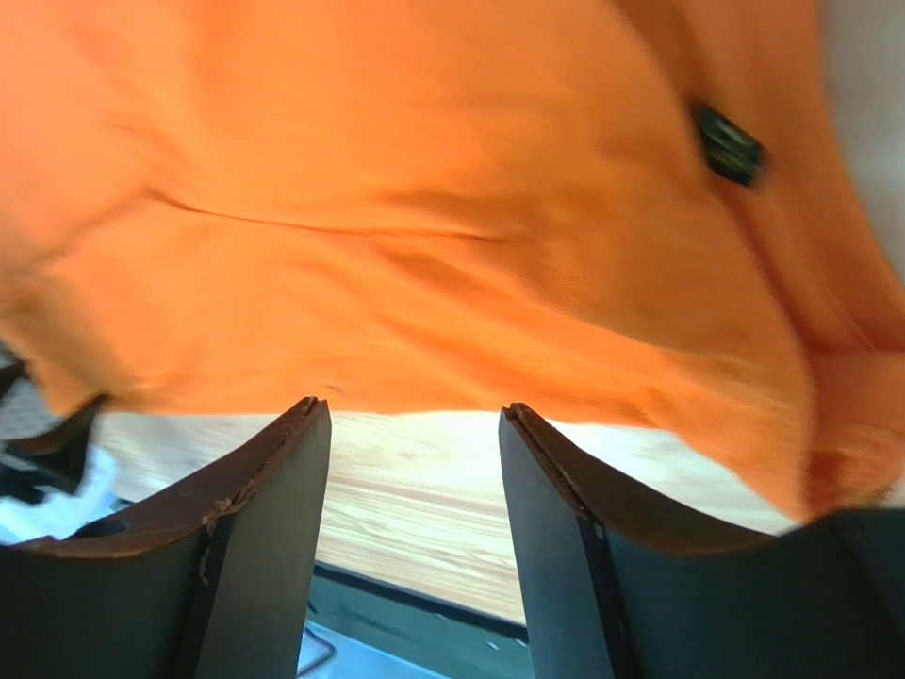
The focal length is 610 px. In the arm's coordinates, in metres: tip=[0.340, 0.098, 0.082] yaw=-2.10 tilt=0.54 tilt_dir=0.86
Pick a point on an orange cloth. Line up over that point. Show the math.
Orange cloth: at (385, 212)
Where the gripper would land: (514, 269)
Gap right in the image ~ -0.047 m
Gap up in the image ~ 0.005 m
Image right, in the arm's axes = (cos(yaw), sin(yaw)) = (cos(-2.10), sin(-2.10)) = (-0.505, -0.863)
Image up, in the arm's axes = (-sin(yaw), cos(yaw)) = (0.863, -0.505)
Move = gap right * image right + gap up * image up = -0.047 * (-0.505, -0.863) + 0.005 * (0.863, -0.505) = (0.028, 0.038) m
Goal = tip + move = (0.340, 0.098) + (0.028, 0.038) = (0.368, 0.136) m
Length of the move = sqrt(0.028**2 + 0.038**2) = 0.047 m
Lined up already (within 0.02 m)? 0.047 >= 0.02, so no
